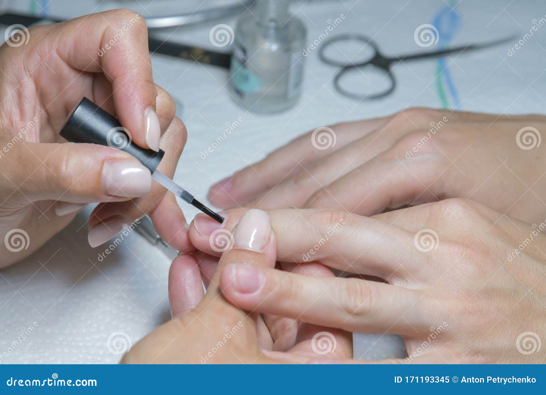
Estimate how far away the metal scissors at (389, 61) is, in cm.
57.9
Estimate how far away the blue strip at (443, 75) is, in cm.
61.1
